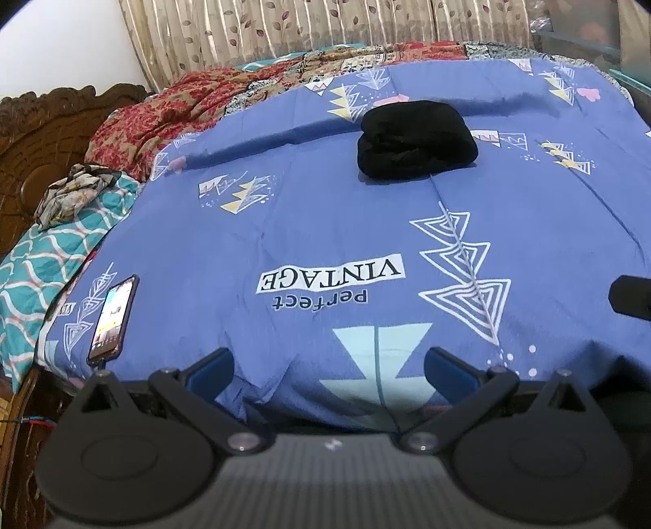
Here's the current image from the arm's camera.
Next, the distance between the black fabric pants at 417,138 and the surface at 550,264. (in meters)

0.256

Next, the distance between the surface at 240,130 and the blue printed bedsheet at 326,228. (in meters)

0.476

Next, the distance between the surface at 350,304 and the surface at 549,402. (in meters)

0.218

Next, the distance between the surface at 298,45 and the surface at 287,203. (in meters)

1.089

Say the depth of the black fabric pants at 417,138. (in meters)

0.391

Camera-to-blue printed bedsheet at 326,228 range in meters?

0.374

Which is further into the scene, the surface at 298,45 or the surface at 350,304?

surface at 298,45

